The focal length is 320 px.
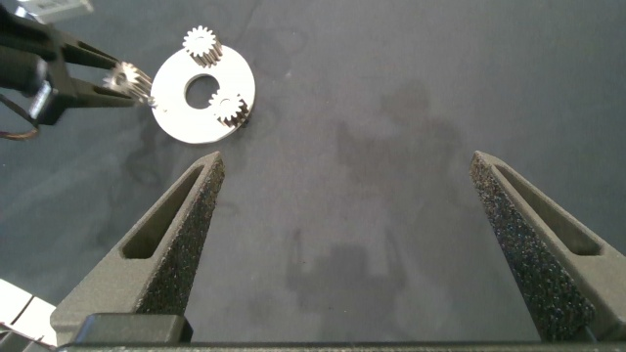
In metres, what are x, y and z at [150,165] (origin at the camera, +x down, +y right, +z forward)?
(-0.014, -0.214, 0.404)

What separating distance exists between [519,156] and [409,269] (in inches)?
7.26

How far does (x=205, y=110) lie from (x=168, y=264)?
0.358m

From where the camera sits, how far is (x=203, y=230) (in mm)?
105

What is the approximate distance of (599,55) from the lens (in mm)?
383

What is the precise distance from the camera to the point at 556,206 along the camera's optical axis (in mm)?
91

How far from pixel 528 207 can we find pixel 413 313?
0.293m

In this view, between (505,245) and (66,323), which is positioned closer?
(66,323)

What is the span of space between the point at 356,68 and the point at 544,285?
1.195 ft

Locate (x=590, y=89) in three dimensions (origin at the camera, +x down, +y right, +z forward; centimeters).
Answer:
(-10.4, 32.6, 37.6)

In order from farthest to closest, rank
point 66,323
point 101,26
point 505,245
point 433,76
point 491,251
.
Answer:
1. point 101,26
2. point 433,76
3. point 491,251
4. point 505,245
5. point 66,323

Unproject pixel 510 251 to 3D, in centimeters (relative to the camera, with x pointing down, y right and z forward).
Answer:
(2.3, 6.0, 9.8)

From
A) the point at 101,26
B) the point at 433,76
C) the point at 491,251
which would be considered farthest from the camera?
the point at 101,26

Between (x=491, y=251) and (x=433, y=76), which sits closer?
(x=491, y=251)

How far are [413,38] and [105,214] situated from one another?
0.451m

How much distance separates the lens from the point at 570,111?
1.224 ft

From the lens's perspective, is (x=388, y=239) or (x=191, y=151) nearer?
(x=388, y=239)

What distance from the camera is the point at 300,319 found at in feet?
1.156

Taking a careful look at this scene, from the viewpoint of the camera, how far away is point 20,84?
0.261m

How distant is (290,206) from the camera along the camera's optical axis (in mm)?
379

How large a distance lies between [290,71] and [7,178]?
0.399 m

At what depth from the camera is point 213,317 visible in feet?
1.184

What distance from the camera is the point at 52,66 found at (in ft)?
0.885
